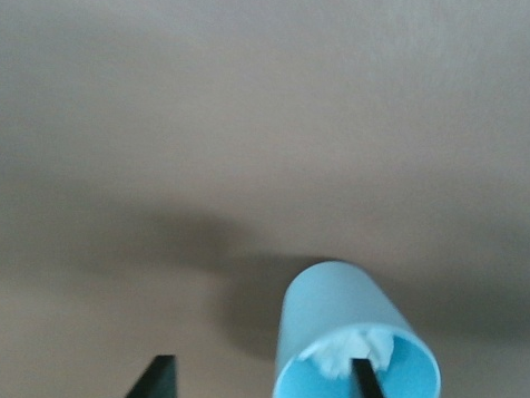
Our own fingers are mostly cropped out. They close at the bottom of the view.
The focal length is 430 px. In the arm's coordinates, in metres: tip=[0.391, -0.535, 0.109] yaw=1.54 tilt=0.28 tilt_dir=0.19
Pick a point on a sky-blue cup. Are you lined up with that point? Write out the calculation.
Sky-blue cup: pixel (339, 318)
Spot straight below the gripper: (261, 269)
Offset right in the image: about 0.034 m
Offset up in the image: about 0.013 m (measured in the arm's xy plane; from this camera angle, the point appears below the landing spot)
Image right, in the arm's axes = (cos(yaw), sin(yaw)) = (cos(1.54), sin(1.54)) = (0.031, 1.000)
Image up, in the arm's axes = (-sin(yaw), cos(yaw)) = (-1.000, 0.031)
Move = offset right * image right + offset up * image up = 0.034 * (0.031, 1.000) + 0.013 * (-1.000, 0.031) = (-0.012, 0.034) m
New position = tip + move = (0.391, -0.535) + (-0.012, 0.034) = (0.379, -0.501) m
Length of the move = sqrt((-0.012)^2 + 0.034^2) = 0.036 m
Lined up (within 0.02 m)? 0.036 >= 0.02, so no
